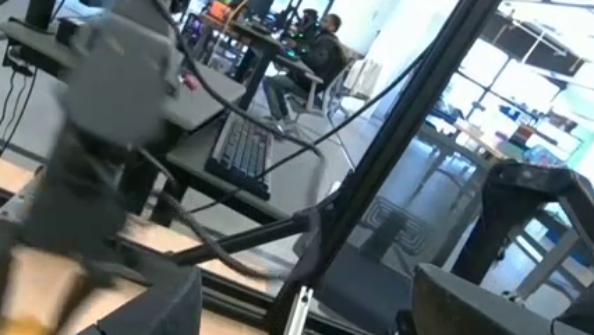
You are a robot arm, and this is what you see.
What's the range from the camera to the spot at (534,133)?
A: 215 centimetres B: 468 centimetres C: 99 centimetres
B: 468 centimetres
Checking: how far is the spot at (112,76) from my camera right now?
A: 28 centimetres B: 200 centimetres C: 54 centimetres D: 104 centimetres
A: 28 centimetres
Tell me whether the spot at (227,24) is closer to the camera than the spot at (385,158).
A: Yes B: No
B: No
How far away from the viewer does the spot at (558,281) sit?
A: 181 centimetres B: 377 centimetres
B: 377 centimetres
Tell me the distance between the camera and the spot at (557,129).
A: 465 centimetres B: 121 centimetres C: 909 centimetres D: 238 centimetres
A: 465 centimetres
i need the depth for the spot at (375,179)
A: 62 centimetres B: 18 centimetres C: 34 centimetres
A: 62 centimetres
From the spot at (112,76), how far is the spot at (227,24)?
A: 1025 centimetres B: 321 centimetres C: 1832 centimetres D: 573 centimetres
B: 321 centimetres
